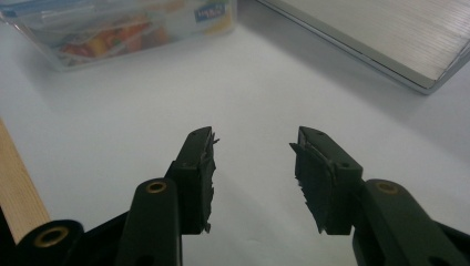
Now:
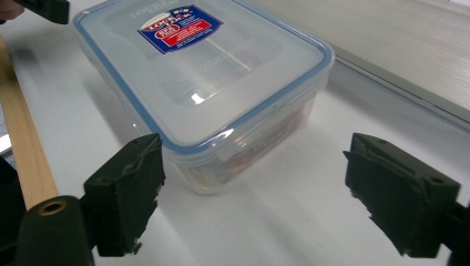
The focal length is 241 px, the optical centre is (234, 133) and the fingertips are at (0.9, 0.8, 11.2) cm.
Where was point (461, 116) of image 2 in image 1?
[395, 70]
